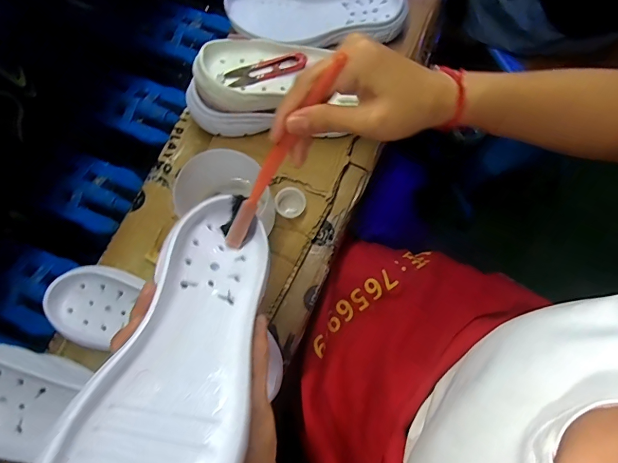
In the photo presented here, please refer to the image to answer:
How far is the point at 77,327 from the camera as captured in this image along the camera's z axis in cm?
41.0

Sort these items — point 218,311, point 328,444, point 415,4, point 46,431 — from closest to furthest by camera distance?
point 218,311
point 46,431
point 328,444
point 415,4

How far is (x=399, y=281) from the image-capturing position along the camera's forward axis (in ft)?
1.66

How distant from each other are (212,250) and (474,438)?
226 millimetres

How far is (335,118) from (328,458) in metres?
0.37

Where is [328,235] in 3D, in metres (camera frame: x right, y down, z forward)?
(0.024, 0.005, 0.466)

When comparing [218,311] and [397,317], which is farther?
[397,317]

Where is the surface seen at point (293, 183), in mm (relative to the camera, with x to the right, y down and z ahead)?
(-19, -58, 471)

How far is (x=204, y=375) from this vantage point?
0.25 meters

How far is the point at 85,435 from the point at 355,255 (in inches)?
14.68

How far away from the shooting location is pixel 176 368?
0.24 m

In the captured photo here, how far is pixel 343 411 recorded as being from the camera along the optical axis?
42.8 cm

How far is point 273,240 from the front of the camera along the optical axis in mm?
454

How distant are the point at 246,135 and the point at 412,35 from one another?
28.8cm

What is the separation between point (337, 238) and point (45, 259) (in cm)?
37.3

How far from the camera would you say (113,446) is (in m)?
0.20

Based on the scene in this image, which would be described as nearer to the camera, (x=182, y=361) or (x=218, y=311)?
(x=182, y=361)

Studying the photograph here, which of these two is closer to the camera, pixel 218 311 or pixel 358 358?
pixel 218 311

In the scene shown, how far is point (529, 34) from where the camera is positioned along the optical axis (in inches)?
30.05

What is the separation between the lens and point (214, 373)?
25.0 cm

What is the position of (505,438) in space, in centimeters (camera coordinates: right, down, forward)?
(11.9, 12.5, 23.5)

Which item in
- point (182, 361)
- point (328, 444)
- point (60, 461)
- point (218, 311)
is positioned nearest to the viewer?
point (60, 461)

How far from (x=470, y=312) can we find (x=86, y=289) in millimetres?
422
